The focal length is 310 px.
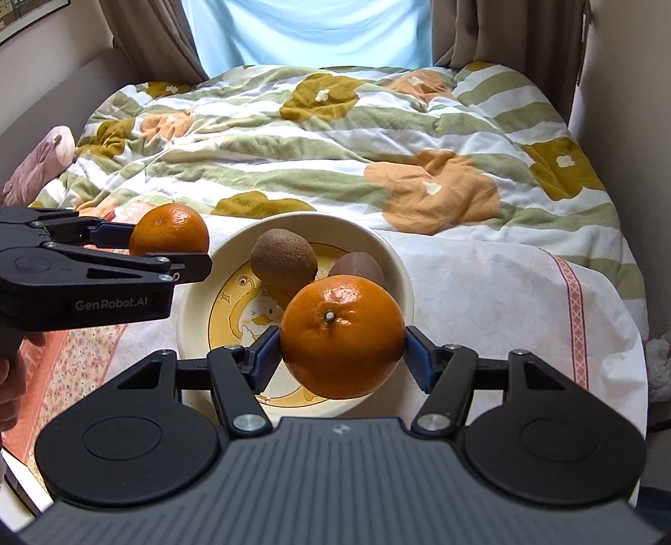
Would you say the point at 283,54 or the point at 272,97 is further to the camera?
the point at 283,54

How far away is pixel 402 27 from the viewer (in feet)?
3.460

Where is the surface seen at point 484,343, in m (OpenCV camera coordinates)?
(0.123, 0.072, 0.239)

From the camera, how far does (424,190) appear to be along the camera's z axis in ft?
1.978

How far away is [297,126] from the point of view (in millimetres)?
820

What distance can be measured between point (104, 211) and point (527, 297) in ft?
3.400

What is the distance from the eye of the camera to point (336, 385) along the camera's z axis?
0.117 metres

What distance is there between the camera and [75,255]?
10.5 centimetres

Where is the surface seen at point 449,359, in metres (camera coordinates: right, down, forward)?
(0.037, 0.034, 0.097)

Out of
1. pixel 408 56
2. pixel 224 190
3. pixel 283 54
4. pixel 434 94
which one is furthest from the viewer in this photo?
pixel 283 54

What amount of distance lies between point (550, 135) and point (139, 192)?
3.934 ft

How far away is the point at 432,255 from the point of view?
0.301 metres

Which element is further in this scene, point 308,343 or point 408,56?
point 408,56

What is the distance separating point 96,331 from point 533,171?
0.861 metres

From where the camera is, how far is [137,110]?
1.023m

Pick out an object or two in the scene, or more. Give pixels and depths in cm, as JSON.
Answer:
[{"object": "floral striped quilt", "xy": [335, 146], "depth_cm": 73.2}, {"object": "white cloth", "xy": [503, 293], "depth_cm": 26.4}]

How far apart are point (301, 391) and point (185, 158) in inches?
32.49

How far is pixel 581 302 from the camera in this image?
0.234 metres
